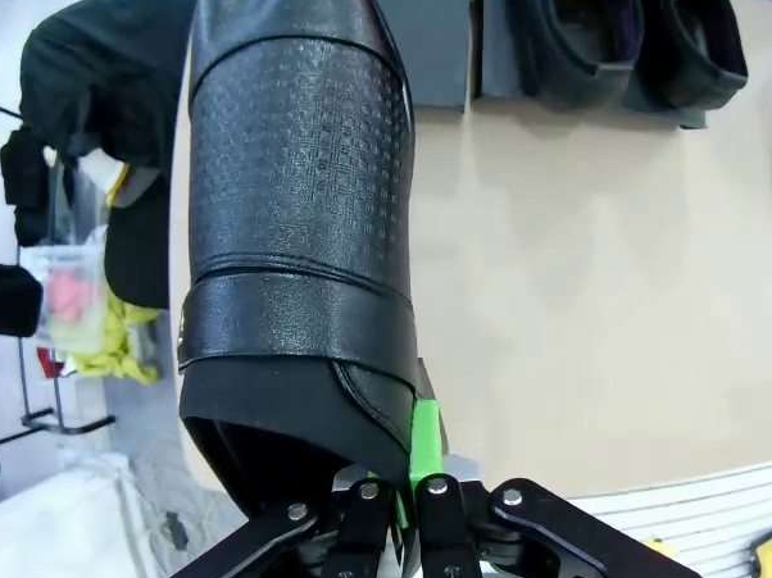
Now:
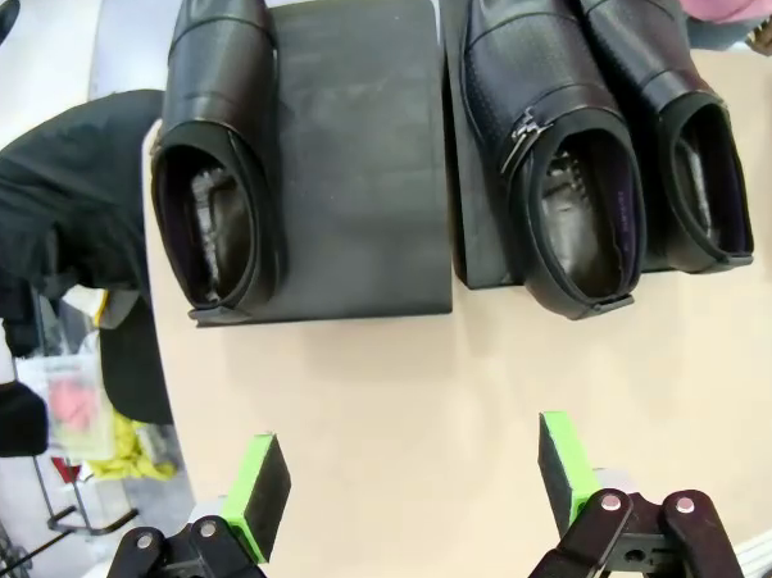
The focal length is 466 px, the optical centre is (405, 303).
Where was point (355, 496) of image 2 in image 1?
hidden
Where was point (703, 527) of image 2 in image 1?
on the gripper
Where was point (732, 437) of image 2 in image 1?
[664, 217]
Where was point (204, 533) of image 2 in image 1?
on the gripper
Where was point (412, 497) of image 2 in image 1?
hidden
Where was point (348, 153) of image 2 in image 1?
out of view
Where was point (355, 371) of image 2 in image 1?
hidden
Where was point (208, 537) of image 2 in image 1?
on the gripper
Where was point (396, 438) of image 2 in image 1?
hidden
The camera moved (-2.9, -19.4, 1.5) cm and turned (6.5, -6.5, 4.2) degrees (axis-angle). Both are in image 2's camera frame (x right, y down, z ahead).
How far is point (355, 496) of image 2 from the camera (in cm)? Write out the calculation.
Same point in image 1: hidden, so can't triangulate
Estimated depth ≈ 42.6 cm
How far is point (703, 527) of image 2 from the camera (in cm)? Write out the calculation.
Same point in image 1: it moves with the camera, so can't triangulate
Estimated depth ≈ 7.9 cm
